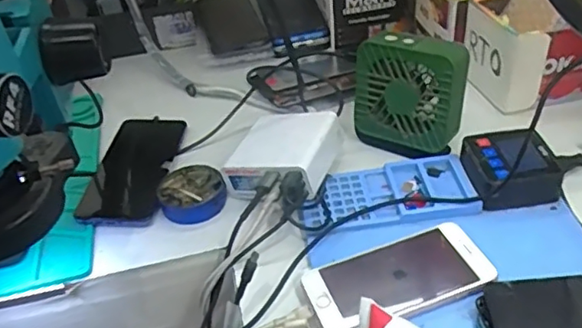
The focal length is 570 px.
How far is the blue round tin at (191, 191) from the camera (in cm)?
52.3
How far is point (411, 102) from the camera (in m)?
0.51
